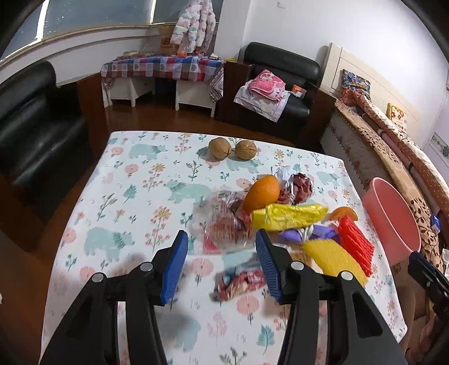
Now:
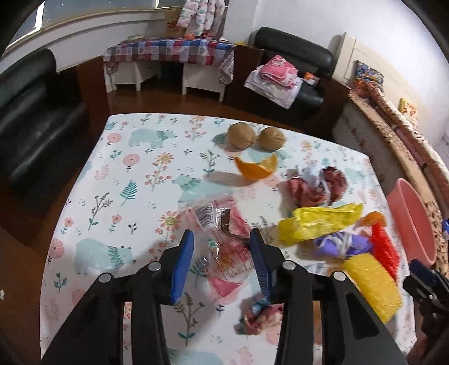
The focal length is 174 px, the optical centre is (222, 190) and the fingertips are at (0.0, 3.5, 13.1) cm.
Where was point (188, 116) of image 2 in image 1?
[177, 133]
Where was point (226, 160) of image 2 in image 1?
[207, 168]
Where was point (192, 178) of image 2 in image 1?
[179, 182]
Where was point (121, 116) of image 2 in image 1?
[122, 133]
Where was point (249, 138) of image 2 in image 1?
[225, 150]
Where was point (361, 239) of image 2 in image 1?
[325, 229]
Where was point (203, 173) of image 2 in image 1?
[188, 178]
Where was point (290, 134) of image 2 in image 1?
[263, 145]
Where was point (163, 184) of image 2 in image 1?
[157, 187]
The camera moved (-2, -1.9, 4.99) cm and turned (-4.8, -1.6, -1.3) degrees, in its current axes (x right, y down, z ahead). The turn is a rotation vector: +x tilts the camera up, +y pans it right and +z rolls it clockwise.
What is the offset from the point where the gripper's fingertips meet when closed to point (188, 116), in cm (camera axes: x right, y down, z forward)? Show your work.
Same point in image 1: (177, 133)
Lens distortion: small
Corrected for the turn = (177, 133) rotated by (4.8, 1.6, 1.3) degrees = (182, 116)
Parallax in x = 182 - 188 = -6 px, too small to triangulate
Depth by eye ≈ 24.7 cm
Right of the camera ≈ -5.3 cm
Down from the camera ≈ -11.4 cm
From the fingertips = (right, down, depth) - fingertips = (-5.3, -11.4, 24.7) - (0.0, 3.5, 13.1) = (-5.3, -14.9, 11.6) cm
Would the fingertips close on that exact spot? no
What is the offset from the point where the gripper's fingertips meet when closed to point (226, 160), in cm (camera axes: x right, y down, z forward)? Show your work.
Same point in image 1: (207, 168)
Lens distortion: small
Corrected for the turn = (207, 168) rotated by (4.8, 1.6, 1.3) degrees = (212, 153)
Parallax in x = 212 - 226 = -14 px
Pixels from centre = 212 - 222 = -10 px
Depth = (focal length · move right - pixels from centre · move ahead) / parallax = (174 · (-2) - (-10) · 4.99) / (-14) = (-348 - (-49.9)) / (-14) = -298.1 / (-14) = 21.3 cm
Right of the camera = (x - centre x) · depth / focal length = (226 - 222) · 21.3 / 174 = 0.5 cm
Down from the camera = (y - centre y) · depth / focal length = (160 - 190) · 21.3 / 174 = -3.7 cm
From the fingertips = (right, down, depth) - fingertips = (0.5, -3.7, 21.3) - (0.0, 3.5, 13.1) = (0.5, -7.2, 8.2) cm
Would the fingertips close on that exact spot? no
